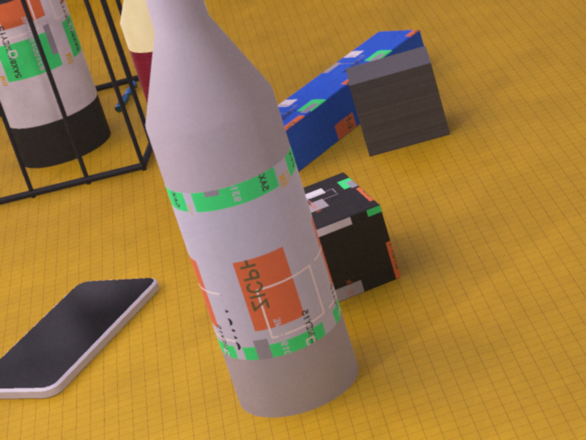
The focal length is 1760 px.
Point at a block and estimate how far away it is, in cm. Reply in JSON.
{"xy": [397, 101], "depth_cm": 136.6}
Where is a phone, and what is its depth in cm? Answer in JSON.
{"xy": [71, 336], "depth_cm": 121.3}
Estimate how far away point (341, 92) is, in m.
1.44
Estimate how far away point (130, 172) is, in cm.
151.0
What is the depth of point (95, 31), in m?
1.46
